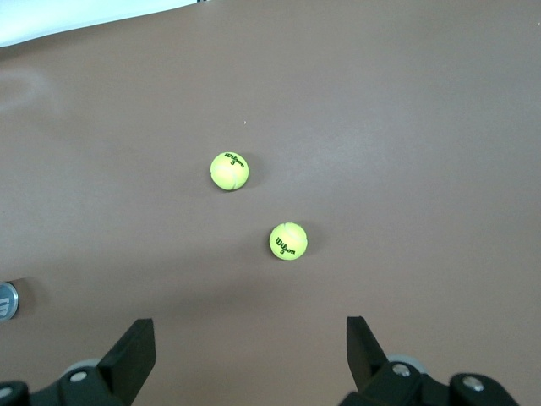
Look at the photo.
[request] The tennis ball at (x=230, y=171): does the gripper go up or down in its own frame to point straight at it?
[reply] up
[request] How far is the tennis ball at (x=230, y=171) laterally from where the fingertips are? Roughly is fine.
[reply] left by 6 centimeters
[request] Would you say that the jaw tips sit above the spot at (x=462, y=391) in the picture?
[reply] yes
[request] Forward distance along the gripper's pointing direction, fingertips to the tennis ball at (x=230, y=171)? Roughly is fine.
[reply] 42 centimeters
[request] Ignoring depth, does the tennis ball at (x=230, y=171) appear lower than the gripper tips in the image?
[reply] no
